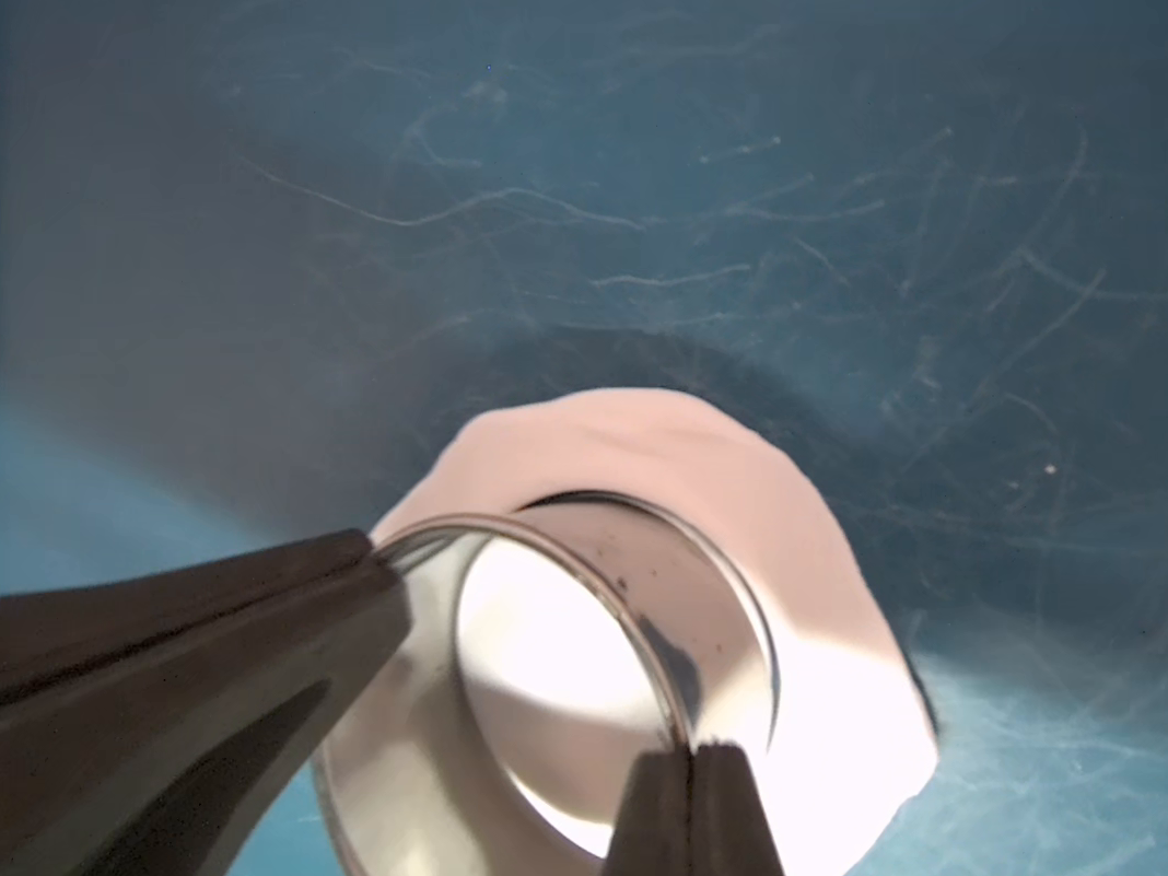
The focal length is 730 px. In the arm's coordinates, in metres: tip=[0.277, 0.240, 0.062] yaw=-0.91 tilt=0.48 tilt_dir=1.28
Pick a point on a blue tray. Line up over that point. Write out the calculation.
Blue tray: at (1137, 156)
Where the gripper would land: (734, 701)
Offset right in the image ≈ 0.059 m
Offset up in the image ≈ 0.082 m
Image right, in the arm's axes = (cos(yaw), sin(yaw)) = (cos(-0.91), sin(-0.91)) = (0.614, -0.790)
Image up, in the arm's axes = (-sin(yaw), cos(yaw)) = (0.790, 0.614)
Move = offset right × image right + offset up × image up = 0.059 × (0.614, -0.790) + 0.082 × (0.790, 0.614) = (0.101, 0.004) m
Target = tip + move = (0.277, 0.240) + (0.101, 0.004) = (0.378, 0.244) m
Distance to move = √(0.101² + 0.004²) = 0.101 m
Lined up before the move (within 0.02 m)? 0.101 ≥ 0.02, so no
